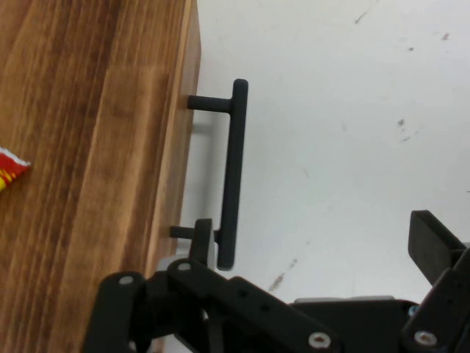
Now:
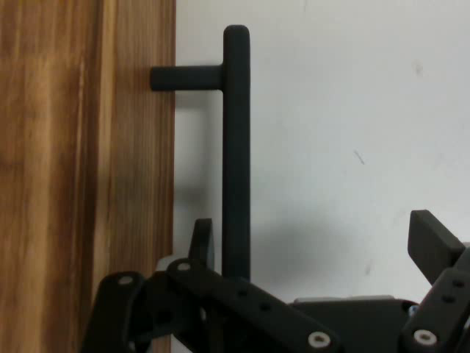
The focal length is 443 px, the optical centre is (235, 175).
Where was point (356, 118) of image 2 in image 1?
[305, 151]
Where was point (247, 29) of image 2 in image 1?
[247, 83]
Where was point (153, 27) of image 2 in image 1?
[191, 75]
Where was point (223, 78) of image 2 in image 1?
[231, 107]
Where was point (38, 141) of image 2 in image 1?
[142, 105]
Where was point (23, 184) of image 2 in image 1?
[132, 124]
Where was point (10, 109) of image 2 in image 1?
[128, 89]
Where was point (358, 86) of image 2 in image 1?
[307, 133]
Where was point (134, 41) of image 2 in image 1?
[186, 75]
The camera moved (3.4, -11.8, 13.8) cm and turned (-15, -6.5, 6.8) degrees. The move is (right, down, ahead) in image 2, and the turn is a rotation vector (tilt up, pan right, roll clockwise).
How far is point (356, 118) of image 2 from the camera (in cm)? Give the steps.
Match in image 1: (305, 151)
Lens distortion: small
Without the rotation = (305, 151) rotated by (15, 6.5, -6.8) degrees = (352, 16)
Disparity in y = 16 − 118 = -102 px
Pixels from centre = 16 − 175 = -159 px
Depth = (focal length × move down − pixels from centre × move ahead) ÷ disparity = (443 × (-11.8) − (-159) × 13.8) ÷ (-102) = (-5227.4 − (-2194.2)) ÷ (-102) = -3033.2 ÷ (-102) = 29.7 cm
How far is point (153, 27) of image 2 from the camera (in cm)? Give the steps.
Match in image 1: (191, 75)
Lens distortion: small
Without the rotation = (191, 75) rotated by (15, 6.5, -6.8) degrees = (220, -53)
Disparity in y = -53 − 27 = -80 px
Pixels from centre = -53 − 175 = -228 px
Depth = (focal length × move down − pixels from centre × move ahead) ÷ disparity = (443 × (-11.8) − (-228) × 13.8) ÷ (-80) = (-5227.4 − (-3146.4)) ÷ (-80) = -2081 ÷ (-80) = 26.0 cm
